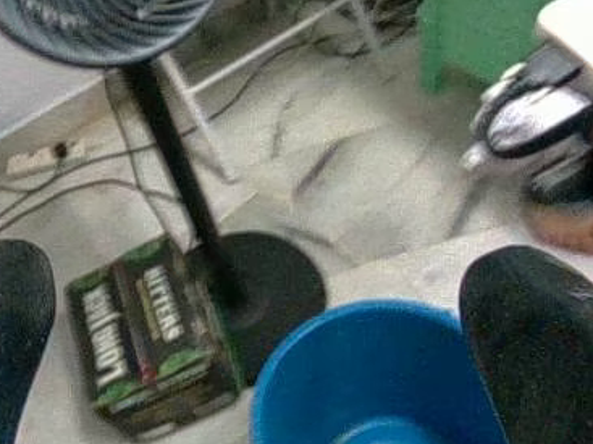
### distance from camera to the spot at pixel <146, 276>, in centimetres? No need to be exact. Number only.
94

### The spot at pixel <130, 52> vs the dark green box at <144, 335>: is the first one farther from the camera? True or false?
false

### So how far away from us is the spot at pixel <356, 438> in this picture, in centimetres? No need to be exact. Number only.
89

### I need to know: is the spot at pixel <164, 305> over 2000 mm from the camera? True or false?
false

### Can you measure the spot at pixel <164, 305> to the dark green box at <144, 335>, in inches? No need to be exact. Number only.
2

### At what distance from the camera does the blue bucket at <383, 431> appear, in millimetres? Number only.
895

